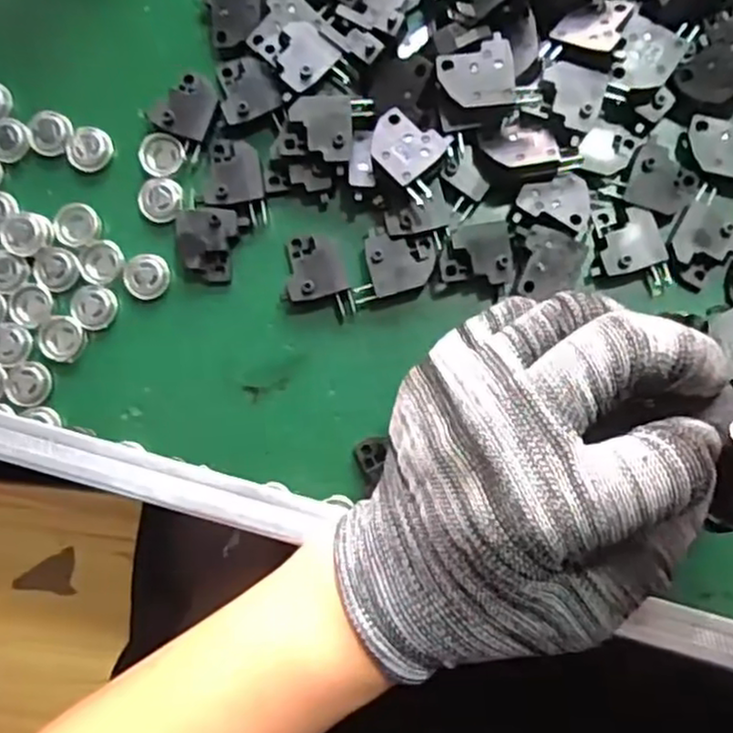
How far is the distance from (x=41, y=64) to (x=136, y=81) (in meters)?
0.042

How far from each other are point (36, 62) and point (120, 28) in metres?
0.038

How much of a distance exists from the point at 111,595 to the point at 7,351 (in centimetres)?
28.2

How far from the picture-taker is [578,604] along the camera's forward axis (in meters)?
0.195

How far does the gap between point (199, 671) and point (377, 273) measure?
0.156m

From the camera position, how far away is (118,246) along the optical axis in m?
0.293

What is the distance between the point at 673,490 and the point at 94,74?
0.276 m

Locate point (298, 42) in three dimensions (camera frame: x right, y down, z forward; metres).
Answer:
(-0.026, -0.126, 0.278)

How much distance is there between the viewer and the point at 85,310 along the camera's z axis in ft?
0.953

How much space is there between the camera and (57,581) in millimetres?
510

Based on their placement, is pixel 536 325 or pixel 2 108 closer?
pixel 536 325

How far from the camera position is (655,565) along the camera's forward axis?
0.660 ft

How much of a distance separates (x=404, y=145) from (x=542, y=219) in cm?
6.0

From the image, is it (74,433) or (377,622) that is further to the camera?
(74,433)

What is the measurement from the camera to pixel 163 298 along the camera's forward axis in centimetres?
29.3

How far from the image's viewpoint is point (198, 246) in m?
0.285

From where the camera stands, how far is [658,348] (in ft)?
0.610

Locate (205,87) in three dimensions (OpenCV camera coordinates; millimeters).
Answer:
(-66, -114, 292)

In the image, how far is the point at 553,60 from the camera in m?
0.269

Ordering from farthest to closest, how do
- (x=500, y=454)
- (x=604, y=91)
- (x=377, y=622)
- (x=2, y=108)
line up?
(x=2, y=108)
(x=604, y=91)
(x=377, y=622)
(x=500, y=454)

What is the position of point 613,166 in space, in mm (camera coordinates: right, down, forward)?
(96, -78, 278)

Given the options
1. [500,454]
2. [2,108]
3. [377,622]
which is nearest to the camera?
[500,454]
